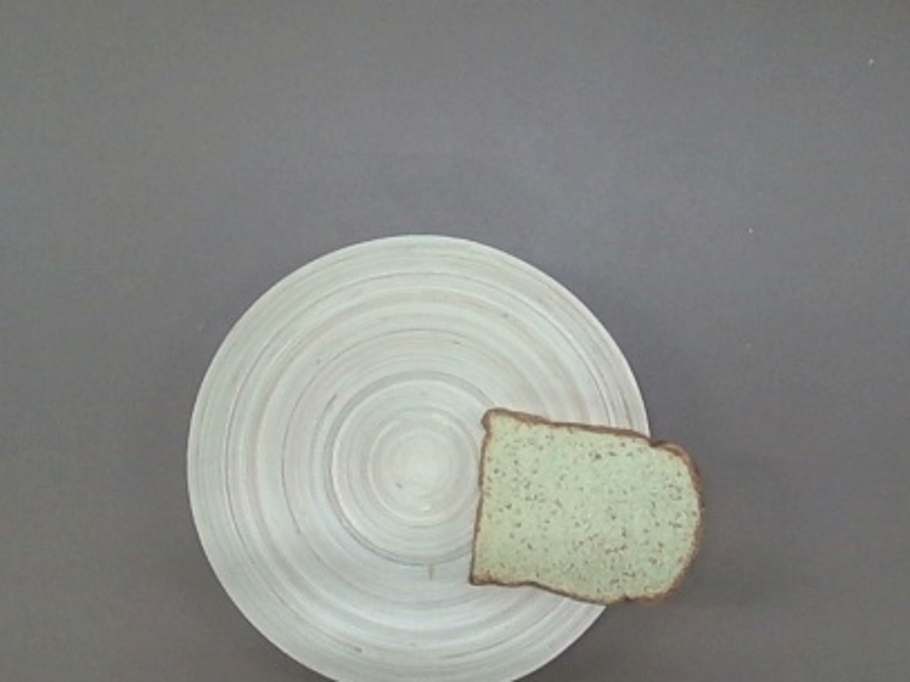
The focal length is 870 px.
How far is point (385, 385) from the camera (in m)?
0.574
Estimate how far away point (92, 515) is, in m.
0.602
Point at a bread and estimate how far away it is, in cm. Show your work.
Location: (589, 510)
Endpoints: (482, 495), (702, 531)
Apparent size = √((702 − 482)² + (531 − 495)²) = 223 px
Actual size ≈ 13.9 cm
Depth = focal length × actual size ÷ apparent size = 870 × 13.9 ÷ 223 = 54.2 cm
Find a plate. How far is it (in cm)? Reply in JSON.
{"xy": [349, 387], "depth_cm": 57.3}
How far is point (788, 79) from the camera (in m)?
0.550
